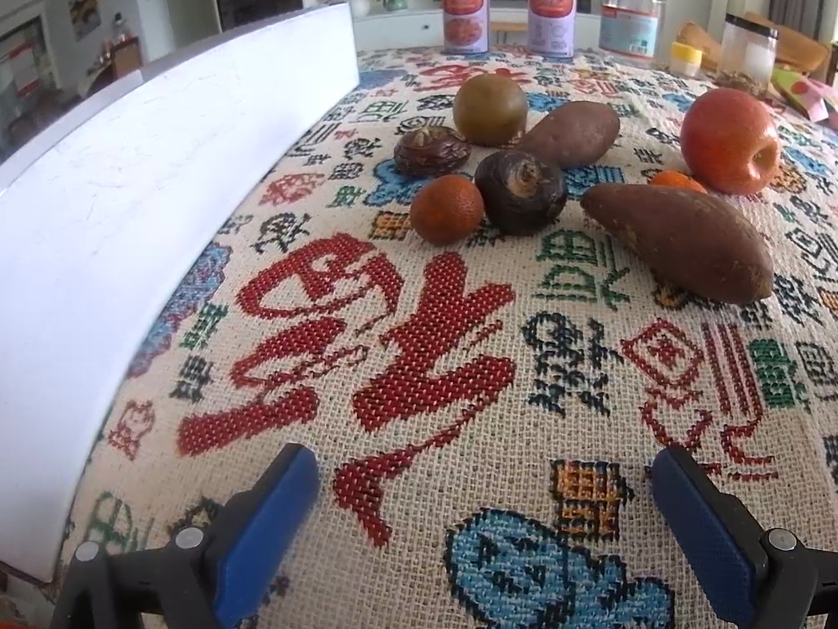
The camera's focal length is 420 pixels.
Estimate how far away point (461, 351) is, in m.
0.142
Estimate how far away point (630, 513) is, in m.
0.102
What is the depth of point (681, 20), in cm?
203.8
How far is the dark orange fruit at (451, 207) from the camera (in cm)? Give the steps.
True size: about 3.1 cm
Edge pixels: (416, 231), (478, 190)
Size in pixels = sqrt((478 - 416)^2 + (231 - 190)^2) = 74 px
Depth = focal length * true size / size in pixels = 420 * 3.1 / 74 = 17.6 cm
